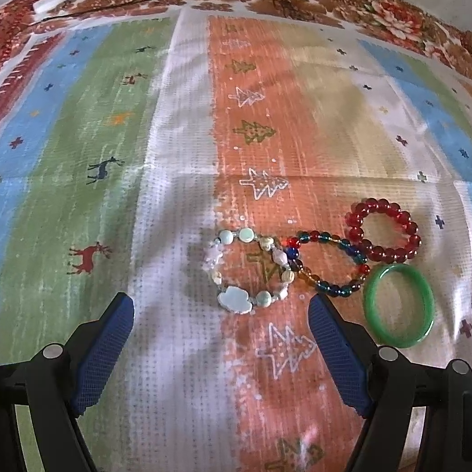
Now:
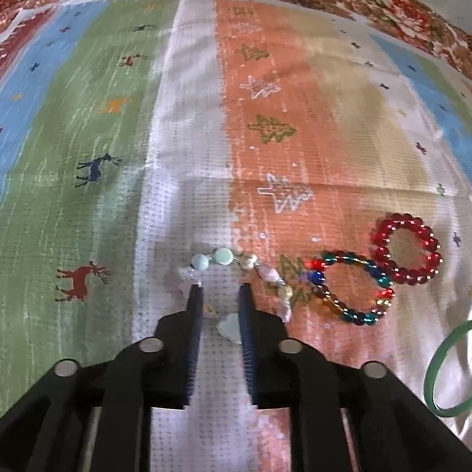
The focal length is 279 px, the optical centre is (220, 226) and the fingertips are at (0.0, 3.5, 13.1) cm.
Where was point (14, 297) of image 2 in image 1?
[33, 273]
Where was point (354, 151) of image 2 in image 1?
[331, 147]
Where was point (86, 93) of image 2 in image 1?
[95, 109]
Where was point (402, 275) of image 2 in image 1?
[377, 252]
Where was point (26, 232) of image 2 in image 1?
[45, 221]
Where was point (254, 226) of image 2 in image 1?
[235, 210]
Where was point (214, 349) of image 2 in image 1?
[197, 312]
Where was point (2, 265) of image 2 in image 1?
[23, 248]
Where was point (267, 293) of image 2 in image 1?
[246, 265]
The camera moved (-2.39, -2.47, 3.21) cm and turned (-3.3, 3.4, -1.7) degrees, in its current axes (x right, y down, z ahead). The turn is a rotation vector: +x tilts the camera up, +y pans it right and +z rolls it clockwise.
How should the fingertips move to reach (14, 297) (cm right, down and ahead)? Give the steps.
Match in image 1: (33, 273)
Lens distortion: too large to triangulate
Depth ≈ 14.2 cm
Right of the camera ≈ -13.5 cm
Down from the camera ≈ 4.7 cm
Offset = (right, down, depth) - fingertips = (-13.5, 4.7, 14.2) - (0.0, 3.5, 13.1) = (-13.5, 1.2, 1.1) cm
Between the fingers? no
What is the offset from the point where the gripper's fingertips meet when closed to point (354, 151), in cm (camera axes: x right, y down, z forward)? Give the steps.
Match in image 1: (331, 147)
Lens distortion: too large to triangulate
Depth ≈ 23.5 cm
Right of the camera ≈ 12.6 cm
Down from the camera ≈ -7.0 cm
Offset = (right, down, depth) - fingertips = (12.6, -7.0, 23.5) - (0.0, 3.5, 13.1) = (12.6, -10.5, 10.4) cm
Between the fingers? no
